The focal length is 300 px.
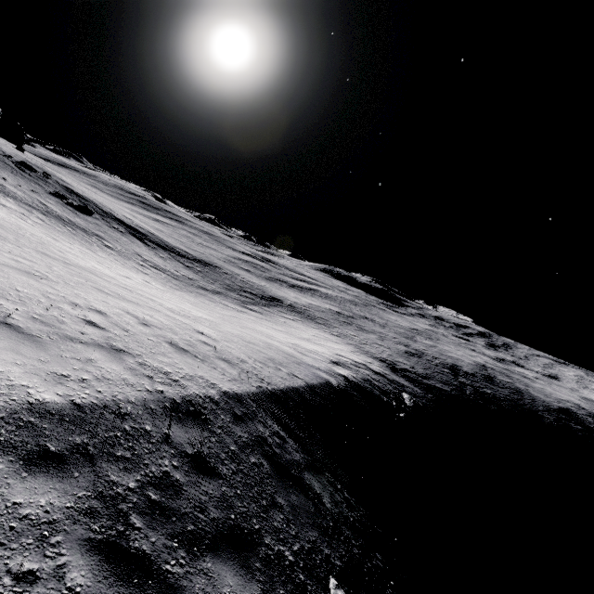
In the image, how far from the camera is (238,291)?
43125 mm

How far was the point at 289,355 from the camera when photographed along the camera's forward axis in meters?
17.7

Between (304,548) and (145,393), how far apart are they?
4221mm

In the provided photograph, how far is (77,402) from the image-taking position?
4.18m

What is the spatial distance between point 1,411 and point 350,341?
127 feet

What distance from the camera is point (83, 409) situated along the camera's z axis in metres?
4.18

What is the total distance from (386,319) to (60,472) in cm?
7964

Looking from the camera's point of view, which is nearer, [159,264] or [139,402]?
[139,402]

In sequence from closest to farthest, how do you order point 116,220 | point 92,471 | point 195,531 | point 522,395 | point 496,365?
point 92,471, point 195,531, point 116,220, point 522,395, point 496,365

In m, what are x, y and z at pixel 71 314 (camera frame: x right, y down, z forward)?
(-5.09, 0.39, 6.69)

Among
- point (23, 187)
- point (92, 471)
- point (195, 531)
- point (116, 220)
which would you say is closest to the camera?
point (92, 471)

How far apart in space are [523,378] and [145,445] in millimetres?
86854

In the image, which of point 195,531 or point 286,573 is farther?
point 286,573

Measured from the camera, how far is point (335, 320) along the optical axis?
51.6 meters

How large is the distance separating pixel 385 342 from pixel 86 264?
43626mm

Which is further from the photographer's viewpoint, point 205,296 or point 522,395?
point 522,395

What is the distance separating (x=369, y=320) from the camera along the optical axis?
220 feet

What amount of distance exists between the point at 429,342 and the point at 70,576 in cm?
7152

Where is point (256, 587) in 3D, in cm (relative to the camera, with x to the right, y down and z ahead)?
(-58, 417, 426)

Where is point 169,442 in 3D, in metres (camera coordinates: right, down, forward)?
(-2.13, 2.42, 4.96)

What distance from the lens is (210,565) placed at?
3.96 m

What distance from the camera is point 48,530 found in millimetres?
2904

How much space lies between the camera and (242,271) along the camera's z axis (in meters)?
62.5
